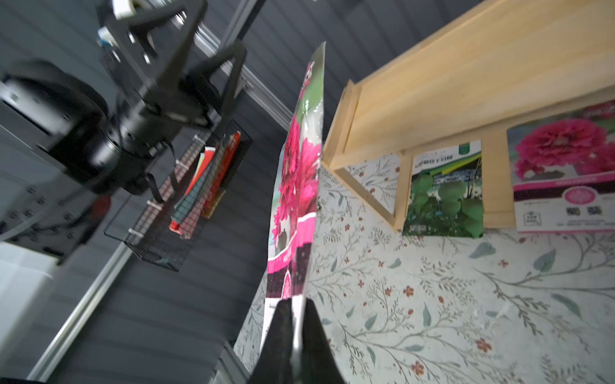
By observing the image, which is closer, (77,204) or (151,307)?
(77,204)

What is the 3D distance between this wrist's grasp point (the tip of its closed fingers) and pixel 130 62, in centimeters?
22.6

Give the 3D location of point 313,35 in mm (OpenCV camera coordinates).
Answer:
(42, -386, 583)

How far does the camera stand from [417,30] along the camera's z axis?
0.49 m

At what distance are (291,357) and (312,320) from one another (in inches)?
0.66

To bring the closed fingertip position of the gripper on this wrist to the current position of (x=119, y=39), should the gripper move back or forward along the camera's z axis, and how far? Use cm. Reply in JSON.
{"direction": "forward", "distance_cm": 8.3}

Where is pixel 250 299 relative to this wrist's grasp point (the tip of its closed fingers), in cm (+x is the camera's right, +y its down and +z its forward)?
(-15.9, 29.9, 63.1)

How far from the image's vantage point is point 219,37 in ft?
2.28

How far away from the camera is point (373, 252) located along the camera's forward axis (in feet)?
1.50

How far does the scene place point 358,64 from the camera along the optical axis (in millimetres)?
598

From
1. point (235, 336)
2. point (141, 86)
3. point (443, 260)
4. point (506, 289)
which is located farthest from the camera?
point (235, 336)

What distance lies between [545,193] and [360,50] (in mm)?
474

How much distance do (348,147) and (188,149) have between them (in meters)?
0.48

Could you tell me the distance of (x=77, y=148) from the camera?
0.23 metres

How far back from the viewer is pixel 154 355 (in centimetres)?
56.4

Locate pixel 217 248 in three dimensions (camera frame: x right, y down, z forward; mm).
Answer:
(-253, 177, 682)

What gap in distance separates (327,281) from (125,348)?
0.53 metres

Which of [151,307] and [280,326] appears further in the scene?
[151,307]

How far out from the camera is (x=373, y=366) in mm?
347

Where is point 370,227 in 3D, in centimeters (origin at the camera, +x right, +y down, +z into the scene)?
(16.7, 8.5, 49.7)

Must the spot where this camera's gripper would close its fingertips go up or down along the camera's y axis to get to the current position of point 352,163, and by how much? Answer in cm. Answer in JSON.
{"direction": "up", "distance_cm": 8.4}

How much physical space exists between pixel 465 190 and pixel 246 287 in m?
0.66

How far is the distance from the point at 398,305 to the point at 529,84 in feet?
1.07

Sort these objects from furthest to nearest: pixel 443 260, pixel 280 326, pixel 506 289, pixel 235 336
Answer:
pixel 235 336, pixel 443 260, pixel 506 289, pixel 280 326

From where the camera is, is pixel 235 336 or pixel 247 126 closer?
pixel 235 336

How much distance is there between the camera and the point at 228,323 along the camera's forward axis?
67.8 cm

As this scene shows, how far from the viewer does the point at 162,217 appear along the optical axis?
21.90 inches
